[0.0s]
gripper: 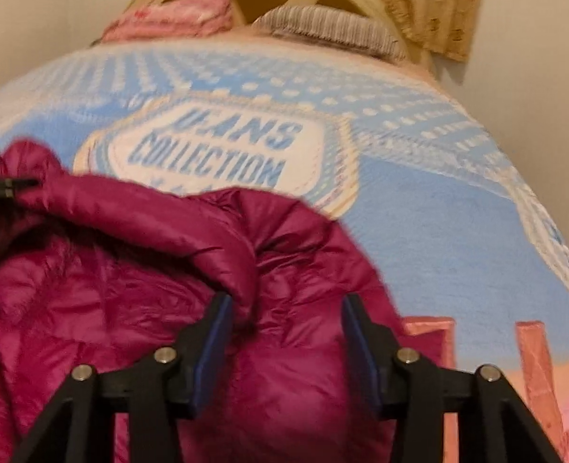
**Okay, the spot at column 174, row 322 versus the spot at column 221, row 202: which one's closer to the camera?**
The spot at column 174, row 322 is closer.

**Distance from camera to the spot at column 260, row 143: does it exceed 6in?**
yes

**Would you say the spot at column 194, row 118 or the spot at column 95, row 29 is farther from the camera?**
The spot at column 95, row 29 sits farther back.

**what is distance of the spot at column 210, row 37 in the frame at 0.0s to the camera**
That's 36.9in.

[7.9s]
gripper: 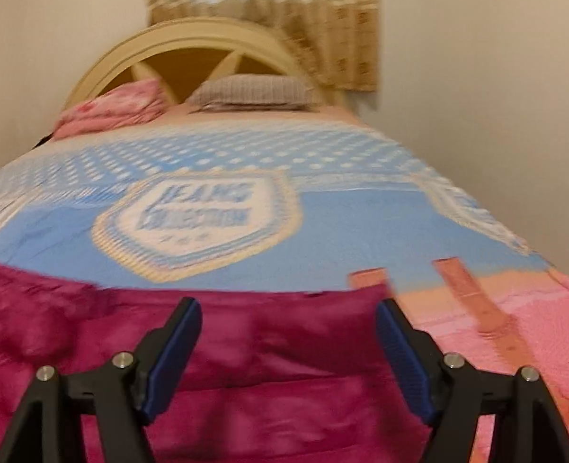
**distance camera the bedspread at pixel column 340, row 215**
The camera is 18.6in from the bedspread at pixel column 340, row 215.

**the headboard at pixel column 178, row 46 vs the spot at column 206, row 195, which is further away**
Probably the headboard at pixel column 178, row 46.

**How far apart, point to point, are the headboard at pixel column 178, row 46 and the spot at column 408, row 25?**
Just about 56.7in.

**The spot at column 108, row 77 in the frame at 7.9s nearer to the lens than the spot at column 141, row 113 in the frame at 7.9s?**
no

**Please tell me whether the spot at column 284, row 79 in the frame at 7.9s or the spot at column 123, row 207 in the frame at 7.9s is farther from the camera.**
The spot at column 284, row 79 in the frame at 7.9s is deeper.

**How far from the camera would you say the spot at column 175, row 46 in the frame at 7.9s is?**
The camera is 53.1in from the spot at column 175, row 46 in the frame at 7.9s.

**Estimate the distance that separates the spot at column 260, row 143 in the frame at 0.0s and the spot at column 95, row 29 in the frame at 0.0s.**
Around 80.8in.

